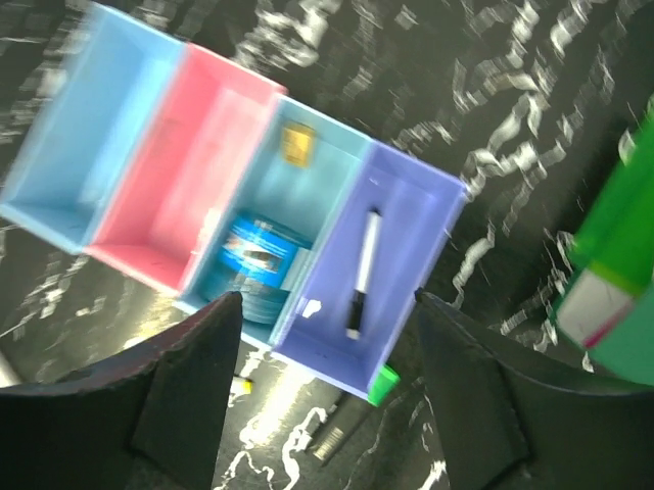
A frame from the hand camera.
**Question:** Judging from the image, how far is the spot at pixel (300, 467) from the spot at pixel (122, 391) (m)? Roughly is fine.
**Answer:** 0.34 m

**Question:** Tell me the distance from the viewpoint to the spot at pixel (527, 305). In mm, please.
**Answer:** 349 mm

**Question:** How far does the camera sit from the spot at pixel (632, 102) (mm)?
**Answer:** 345 mm

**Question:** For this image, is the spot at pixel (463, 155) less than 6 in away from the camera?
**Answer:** no

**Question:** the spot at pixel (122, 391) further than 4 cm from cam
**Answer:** yes

